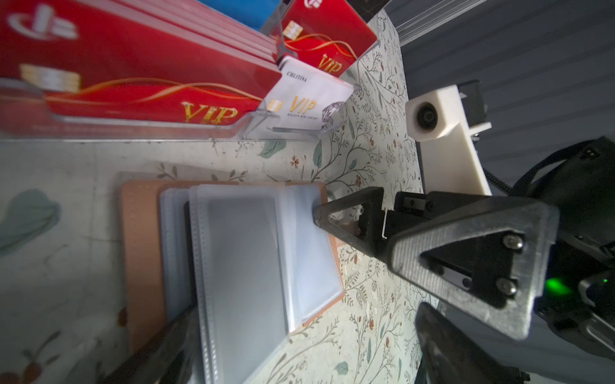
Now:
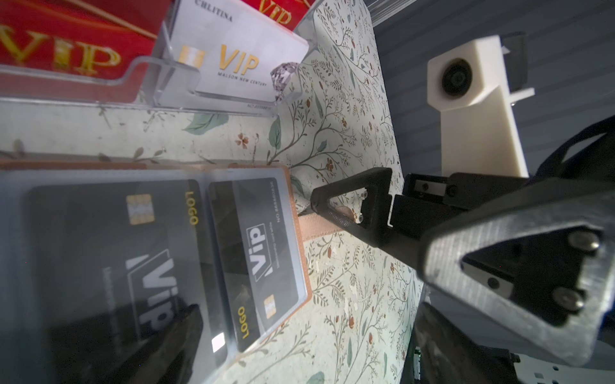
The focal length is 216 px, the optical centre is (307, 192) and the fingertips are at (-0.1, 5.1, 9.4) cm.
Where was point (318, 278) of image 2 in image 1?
[346, 280]
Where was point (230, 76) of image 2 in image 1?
[295, 115]
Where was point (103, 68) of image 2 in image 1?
[225, 119]
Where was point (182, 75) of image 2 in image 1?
[268, 119]
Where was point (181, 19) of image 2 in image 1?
[276, 86]
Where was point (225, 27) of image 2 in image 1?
[301, 85]
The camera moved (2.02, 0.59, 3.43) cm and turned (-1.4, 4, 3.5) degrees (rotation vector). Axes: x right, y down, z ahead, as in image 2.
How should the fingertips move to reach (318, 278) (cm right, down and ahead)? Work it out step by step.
Match in image 1: (346, 280)
Lens distortion: small
Corrected for the turn = (346, 280) rotated by (1.4, -4, -3.5) degrees = (335, 271)
Shift in x = 335 - 318 = 17 px
Pixels from centre = 335 - 307 = 28 px
Depth = (focal length * move right - pixels from centre * move ahead) / shift = (216 * 2.02 - 28 * 3.43) / 17 = (436.32 - 96.04) / 17 = 340.28 / 17 = 20.0 cm
Right of the camera: about 1.0 cm
Down from the camera: about 7.5 cm
From the fingertips = (right, down, depth) - fingertips = (1.0, 7.5, 20.0) - (-0.1, 5.1, 9.4) = (1.1, 2.4, 10.6) cm
Between the fingers? no
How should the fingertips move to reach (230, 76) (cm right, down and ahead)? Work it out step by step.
Match in image 1: (295, 115)
Lens distortion: small
Corrected for the turn = (295, 115) rotated by (1.4, -4, -3.5) degrees = (275, 110)
Shift in x = 275 - 230 = 45 px
Pixels from centre = 275 - 307 = -32 px
Depth = (focal length * move right - pixels from centre * move ahead) / shift = (216 * 2.02 - (-32) * 3.43) / 45 = (436.32 - (-109.76)) / 45 = 546.08 / 45 = 12.1 cm
Right of the camera: about -4.3 cm
Down from the camera: about -6.1 cm
From the fingertips = (right, down, depth) - fingertips = (-4.3, -6.1, 12.1) - (-0.1, 5.1, 9.4) = (-4.2, -11.2, 2.7) cm
Between the fingers? no
